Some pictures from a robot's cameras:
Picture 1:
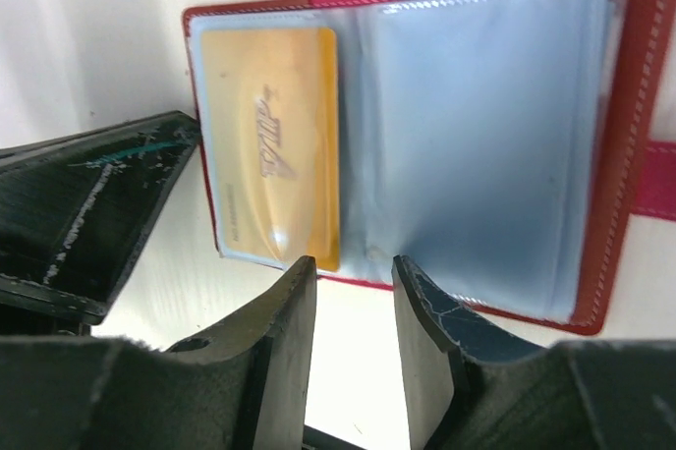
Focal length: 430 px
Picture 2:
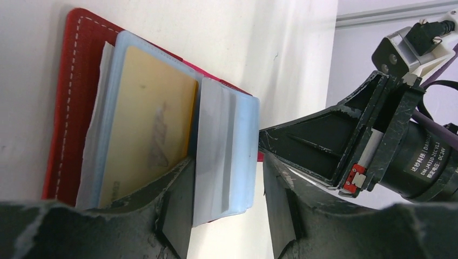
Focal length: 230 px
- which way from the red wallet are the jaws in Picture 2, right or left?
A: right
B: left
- A
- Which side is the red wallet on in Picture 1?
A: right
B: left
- A
